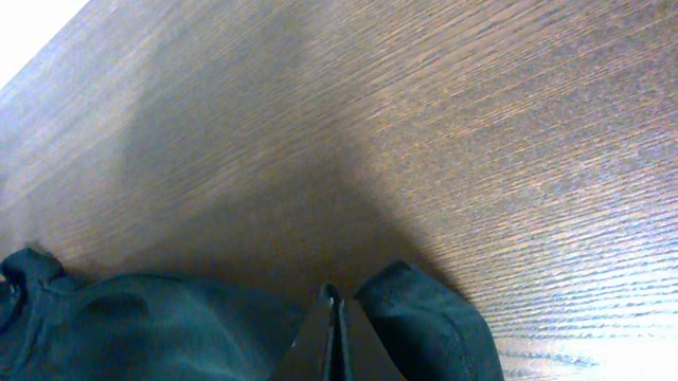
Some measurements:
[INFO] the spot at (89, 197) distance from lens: 34.6 cm
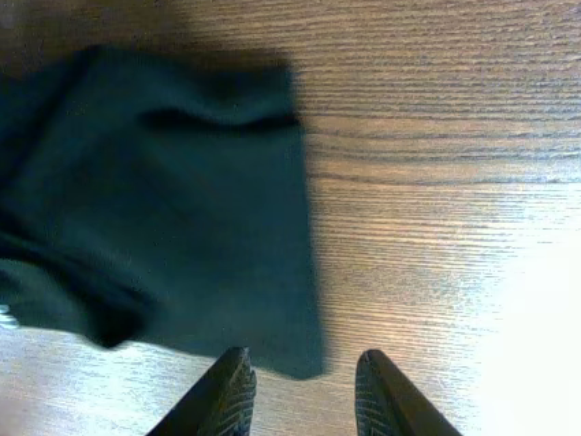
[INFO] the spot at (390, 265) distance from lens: 21.0 cm
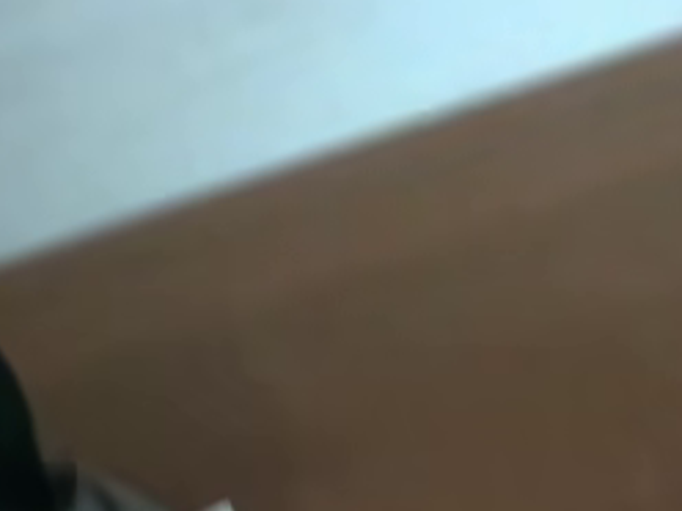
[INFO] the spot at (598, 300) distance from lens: 49.4 cm
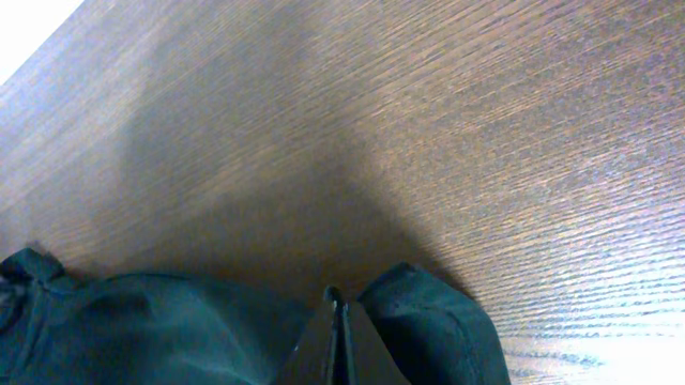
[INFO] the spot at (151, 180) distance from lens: 30.8 cm
